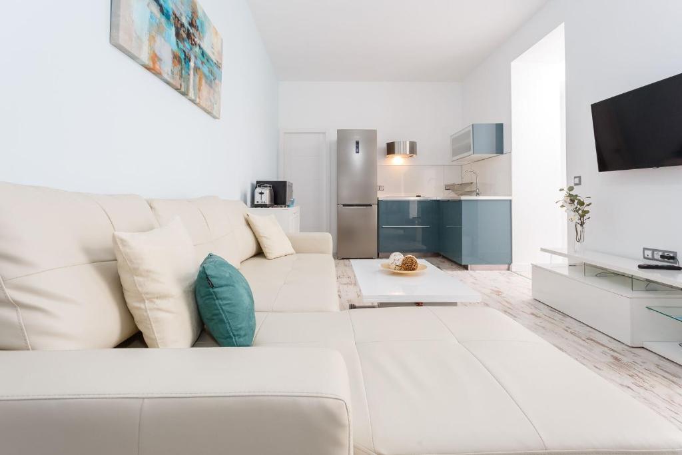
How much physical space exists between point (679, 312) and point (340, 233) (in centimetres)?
388

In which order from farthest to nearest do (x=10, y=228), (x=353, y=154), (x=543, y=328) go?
(x=353, y=154)
(x=543, y=328)
(x=10, y=228)

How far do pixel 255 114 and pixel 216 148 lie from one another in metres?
1.44

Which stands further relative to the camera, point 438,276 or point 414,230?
point 414,230

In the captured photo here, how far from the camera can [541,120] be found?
4.21 m

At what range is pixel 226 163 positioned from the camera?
10.1ft

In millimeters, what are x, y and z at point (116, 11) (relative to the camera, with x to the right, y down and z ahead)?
(-909, -875, 1415)

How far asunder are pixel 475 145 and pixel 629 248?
2287 millimetres

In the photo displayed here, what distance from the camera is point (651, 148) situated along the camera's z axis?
7.62 feet

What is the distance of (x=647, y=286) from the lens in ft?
7.18

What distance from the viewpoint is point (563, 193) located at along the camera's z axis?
162 inches

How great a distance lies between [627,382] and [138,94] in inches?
106

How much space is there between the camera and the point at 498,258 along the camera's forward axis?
14.4 feet

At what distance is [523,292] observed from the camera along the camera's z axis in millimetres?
3350

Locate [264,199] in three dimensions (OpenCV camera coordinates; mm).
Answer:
(-836, -307, 3824)

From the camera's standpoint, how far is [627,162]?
2510 millimetres

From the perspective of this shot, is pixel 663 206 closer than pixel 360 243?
Yes

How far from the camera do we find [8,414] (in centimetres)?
50

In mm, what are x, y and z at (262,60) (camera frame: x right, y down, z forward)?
(-989, -2112, 4410)

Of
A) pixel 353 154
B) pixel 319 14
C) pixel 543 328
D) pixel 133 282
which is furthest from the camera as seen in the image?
pixel 353 154

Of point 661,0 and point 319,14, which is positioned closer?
point 661,0

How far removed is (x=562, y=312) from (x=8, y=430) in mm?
3143

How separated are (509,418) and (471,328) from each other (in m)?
0.50
